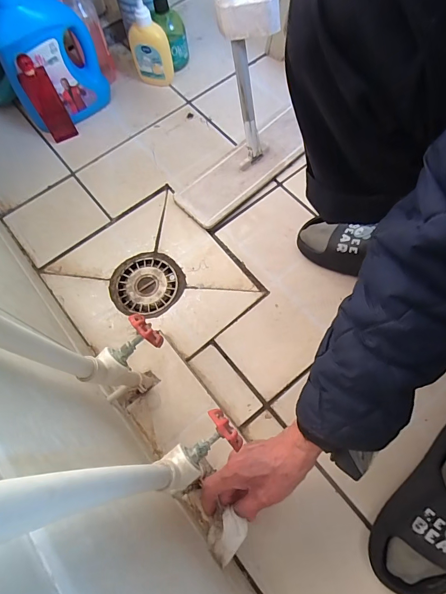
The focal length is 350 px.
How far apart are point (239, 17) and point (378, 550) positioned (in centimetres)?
73.9

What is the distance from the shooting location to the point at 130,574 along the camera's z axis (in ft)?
0.691

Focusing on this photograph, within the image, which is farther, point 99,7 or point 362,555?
point 99,7

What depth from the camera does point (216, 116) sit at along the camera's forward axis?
0.782 meters

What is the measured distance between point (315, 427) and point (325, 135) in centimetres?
29.1

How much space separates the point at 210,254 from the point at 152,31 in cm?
46.3

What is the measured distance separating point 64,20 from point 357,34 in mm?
620

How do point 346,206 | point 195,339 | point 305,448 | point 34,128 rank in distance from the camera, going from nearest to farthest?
point 305,448
point 346,206
point 195,339
point 34,128

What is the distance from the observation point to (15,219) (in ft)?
2.253

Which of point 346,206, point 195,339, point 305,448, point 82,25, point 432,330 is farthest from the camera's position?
point 82,25

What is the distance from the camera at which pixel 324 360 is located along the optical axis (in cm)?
35.5

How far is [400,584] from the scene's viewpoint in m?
0.408

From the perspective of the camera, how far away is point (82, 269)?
2.123ft

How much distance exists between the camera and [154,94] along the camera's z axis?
80.9 cm

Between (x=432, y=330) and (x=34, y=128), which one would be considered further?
(x=34, y=128)

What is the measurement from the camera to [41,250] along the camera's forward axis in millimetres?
665

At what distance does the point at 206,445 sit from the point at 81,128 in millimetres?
719

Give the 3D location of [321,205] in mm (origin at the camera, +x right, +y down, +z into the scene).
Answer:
(122, -112, 438)

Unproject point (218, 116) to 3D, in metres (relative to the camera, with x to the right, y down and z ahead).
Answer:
(-0.009, -0.390, 0.782)

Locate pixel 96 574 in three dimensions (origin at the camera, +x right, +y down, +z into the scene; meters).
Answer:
(-0.068, 0.149, 0.179)

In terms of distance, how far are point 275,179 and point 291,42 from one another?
38.5cm

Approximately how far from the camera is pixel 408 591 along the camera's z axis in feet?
1.329
